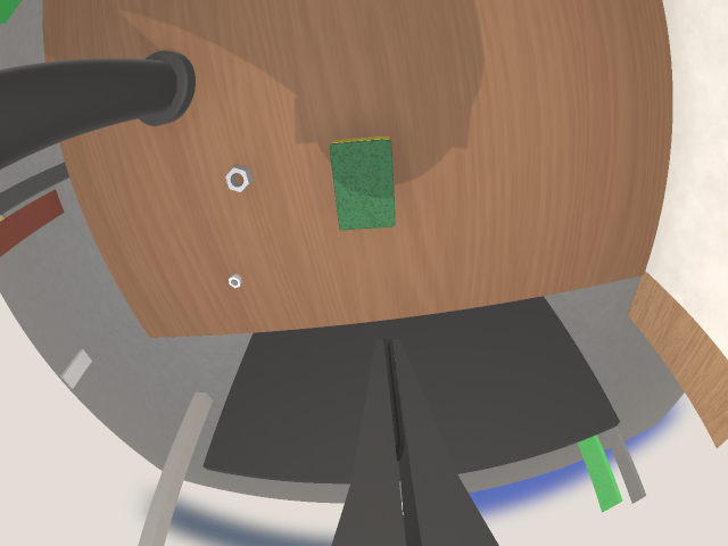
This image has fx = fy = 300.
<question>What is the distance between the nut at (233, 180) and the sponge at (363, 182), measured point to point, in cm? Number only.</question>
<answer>15.1</answer>
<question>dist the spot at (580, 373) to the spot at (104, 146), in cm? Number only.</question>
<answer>102.5</answer>
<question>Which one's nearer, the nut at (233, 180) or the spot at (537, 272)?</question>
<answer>nut at (233, 180)</answer>
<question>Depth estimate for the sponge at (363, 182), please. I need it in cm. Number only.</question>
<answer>27.2</answer>
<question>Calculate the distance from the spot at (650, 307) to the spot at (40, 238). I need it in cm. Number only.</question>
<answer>409.4</answer>
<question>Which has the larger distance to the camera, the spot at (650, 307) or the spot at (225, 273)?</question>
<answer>spot at (650, 307)</answer>
